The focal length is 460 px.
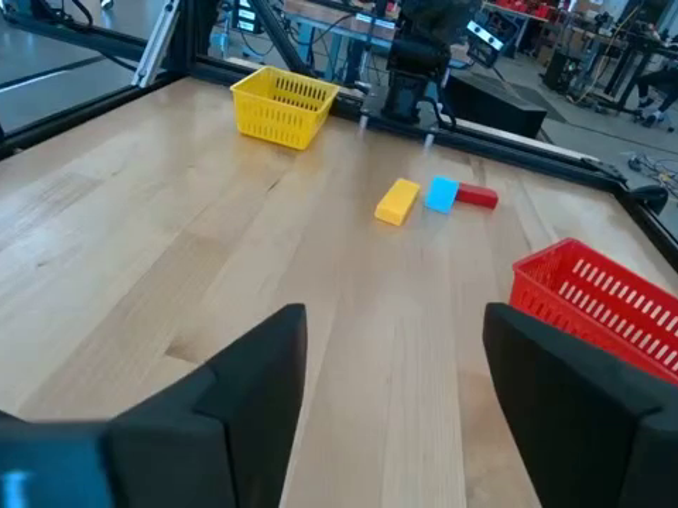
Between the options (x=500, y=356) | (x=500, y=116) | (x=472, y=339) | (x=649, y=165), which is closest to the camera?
(x=500, y=356)

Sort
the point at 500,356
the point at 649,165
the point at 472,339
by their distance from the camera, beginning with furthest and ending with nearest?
1. the point at 649,165
2. the point at 472,339
3. the point at 500,356

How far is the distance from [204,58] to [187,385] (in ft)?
2.559

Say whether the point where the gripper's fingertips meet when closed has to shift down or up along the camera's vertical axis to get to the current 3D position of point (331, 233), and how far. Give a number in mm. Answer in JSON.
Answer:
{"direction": "up", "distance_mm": 37}

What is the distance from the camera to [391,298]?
0.368 meters

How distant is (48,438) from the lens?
0.115 feet

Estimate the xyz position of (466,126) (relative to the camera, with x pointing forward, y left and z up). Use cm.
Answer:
(78.7, -22.3, 22.2)

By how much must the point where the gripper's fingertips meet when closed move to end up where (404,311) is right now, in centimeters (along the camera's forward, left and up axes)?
(24.8, -3.8, -2.7)

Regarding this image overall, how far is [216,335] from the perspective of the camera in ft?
0.974

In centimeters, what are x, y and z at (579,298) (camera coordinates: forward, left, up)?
(40.3, -21.7, -4.0)

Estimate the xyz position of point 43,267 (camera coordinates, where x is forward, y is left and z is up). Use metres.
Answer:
(0.314, 0.201, -0.009)

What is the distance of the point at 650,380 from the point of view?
0.068 metres

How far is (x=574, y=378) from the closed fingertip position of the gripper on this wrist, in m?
0.045

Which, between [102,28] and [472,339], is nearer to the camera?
[472,339]

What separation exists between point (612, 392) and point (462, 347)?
0.912 feet

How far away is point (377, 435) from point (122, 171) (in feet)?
1.148

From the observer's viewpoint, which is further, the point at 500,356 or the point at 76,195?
the point at 76,195

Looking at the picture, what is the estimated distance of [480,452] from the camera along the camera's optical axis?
0.261m

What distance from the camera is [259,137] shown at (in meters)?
0.574

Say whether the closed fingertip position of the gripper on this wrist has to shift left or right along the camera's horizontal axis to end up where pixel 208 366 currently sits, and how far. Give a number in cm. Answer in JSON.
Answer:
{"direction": "left", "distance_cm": 3.5}

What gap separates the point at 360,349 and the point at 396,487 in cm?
9.7

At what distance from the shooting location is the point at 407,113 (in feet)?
2.348

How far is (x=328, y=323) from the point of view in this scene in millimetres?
328

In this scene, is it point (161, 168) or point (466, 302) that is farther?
point (161, 168)

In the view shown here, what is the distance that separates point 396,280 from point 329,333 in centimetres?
9.7

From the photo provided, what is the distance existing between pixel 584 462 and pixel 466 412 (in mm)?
231

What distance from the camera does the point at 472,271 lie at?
0.430 meters
